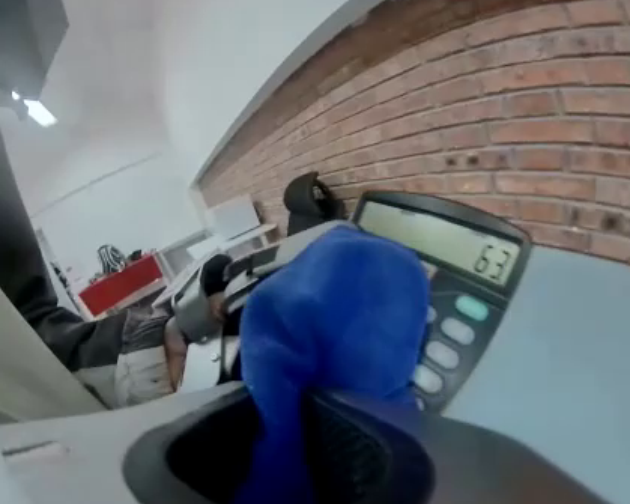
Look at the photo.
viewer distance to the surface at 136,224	2.70 m
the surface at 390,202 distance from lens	0.16 m
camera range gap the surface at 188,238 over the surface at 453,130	2.56 m
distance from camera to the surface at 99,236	2.38 m
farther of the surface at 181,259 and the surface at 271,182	the surface at 181,259
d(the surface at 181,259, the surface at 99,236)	1.26 m
